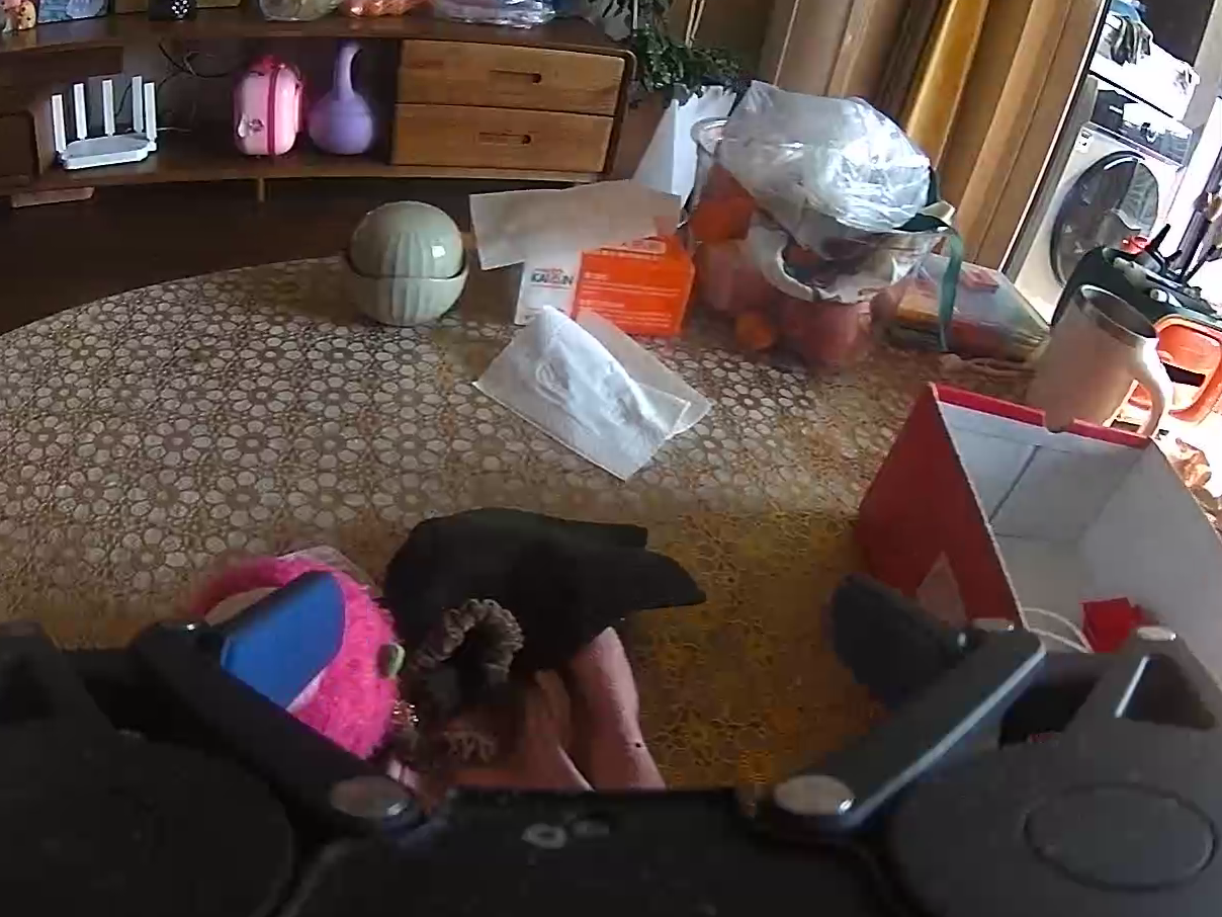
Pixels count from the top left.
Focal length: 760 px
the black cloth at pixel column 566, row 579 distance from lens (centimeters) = 31
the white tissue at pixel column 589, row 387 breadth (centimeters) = 12
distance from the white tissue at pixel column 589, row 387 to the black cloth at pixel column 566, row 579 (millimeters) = 199
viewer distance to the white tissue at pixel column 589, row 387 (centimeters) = 49
